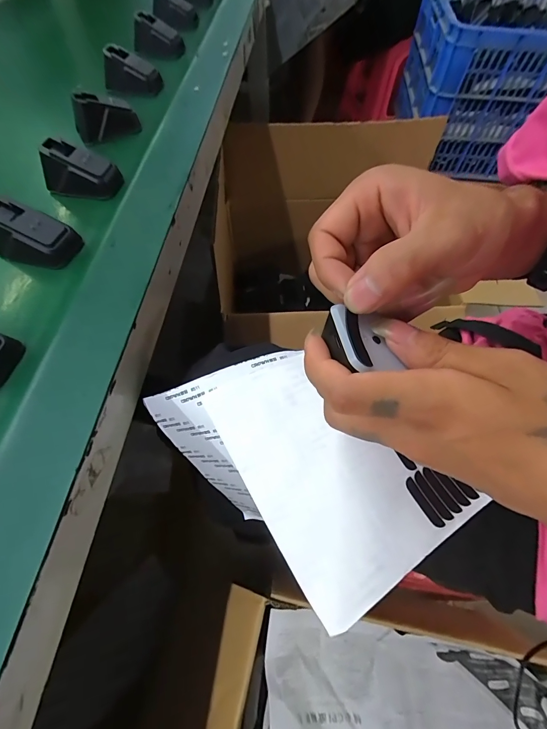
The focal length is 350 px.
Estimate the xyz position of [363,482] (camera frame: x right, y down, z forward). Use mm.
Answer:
(63, 83, 243)

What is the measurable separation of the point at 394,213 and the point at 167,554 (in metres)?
0.949

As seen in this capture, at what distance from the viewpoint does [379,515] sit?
238 millimetres

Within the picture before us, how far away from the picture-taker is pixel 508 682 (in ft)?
1.404

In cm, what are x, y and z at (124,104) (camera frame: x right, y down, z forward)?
(-17.4, -30.6, 40.2)

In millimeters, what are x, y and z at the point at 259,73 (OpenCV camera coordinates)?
(-31, -662, 772)

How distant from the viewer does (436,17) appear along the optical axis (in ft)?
2.371

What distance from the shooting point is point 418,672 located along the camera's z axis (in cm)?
44.0

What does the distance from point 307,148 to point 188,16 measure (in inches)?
11.97

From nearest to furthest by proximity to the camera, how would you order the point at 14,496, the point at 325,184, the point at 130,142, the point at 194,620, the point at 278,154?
the point at 14,496 → the point at 130,142 → the point at 194,620 → the point at 278,154 → the point at 325,184

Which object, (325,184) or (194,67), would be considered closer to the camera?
(194,67)

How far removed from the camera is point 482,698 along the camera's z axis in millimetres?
423

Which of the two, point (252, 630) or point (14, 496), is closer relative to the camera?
point (14, 496)

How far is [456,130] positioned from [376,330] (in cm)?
88.4

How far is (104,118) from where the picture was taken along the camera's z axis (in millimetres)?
395

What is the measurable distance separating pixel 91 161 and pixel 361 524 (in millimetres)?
401

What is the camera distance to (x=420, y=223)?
0.536 feet

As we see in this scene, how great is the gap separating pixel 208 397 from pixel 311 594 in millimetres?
140

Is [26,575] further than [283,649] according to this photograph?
No

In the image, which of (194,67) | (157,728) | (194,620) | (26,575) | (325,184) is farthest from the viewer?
(325,184)

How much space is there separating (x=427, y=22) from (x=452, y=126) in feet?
0.824

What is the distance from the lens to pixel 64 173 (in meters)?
0.342

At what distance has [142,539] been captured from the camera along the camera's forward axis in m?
0.873
